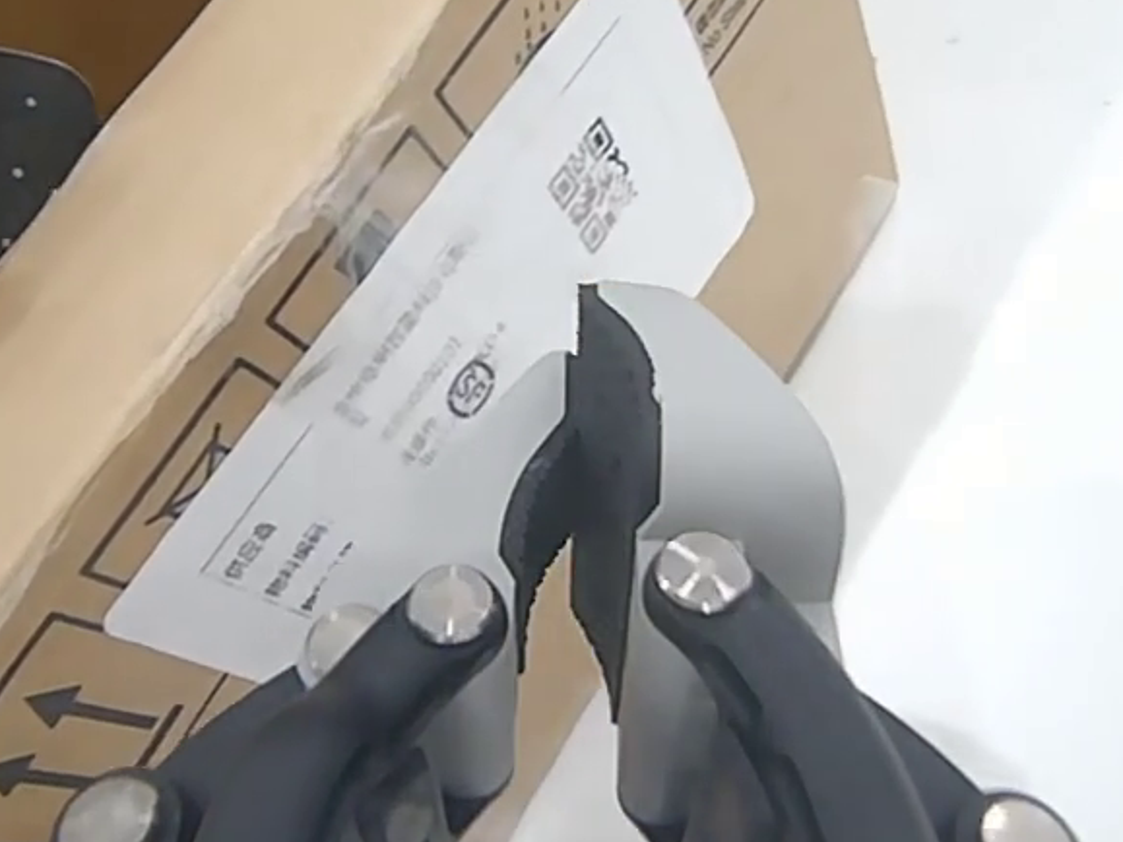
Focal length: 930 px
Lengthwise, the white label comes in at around 12.9 cm.
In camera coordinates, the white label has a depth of 14.9 cm.
